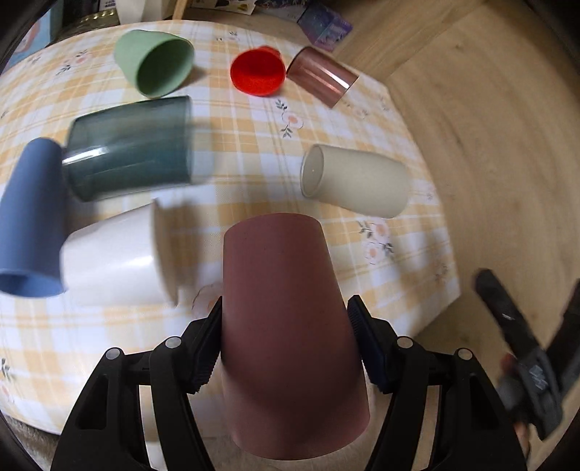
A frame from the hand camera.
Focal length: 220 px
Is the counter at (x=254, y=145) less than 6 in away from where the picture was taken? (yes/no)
No.
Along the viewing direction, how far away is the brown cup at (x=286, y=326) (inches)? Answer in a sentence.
The depth at the brown cup at (x=286, y=326) is 3 in.
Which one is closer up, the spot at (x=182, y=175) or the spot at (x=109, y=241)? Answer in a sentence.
Out of the spot at (x=182, y=175) and the spot at (x=109, y=241), closest to the camera is the spot at (x=109, y=241).
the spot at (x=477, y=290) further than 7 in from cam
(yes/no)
No.
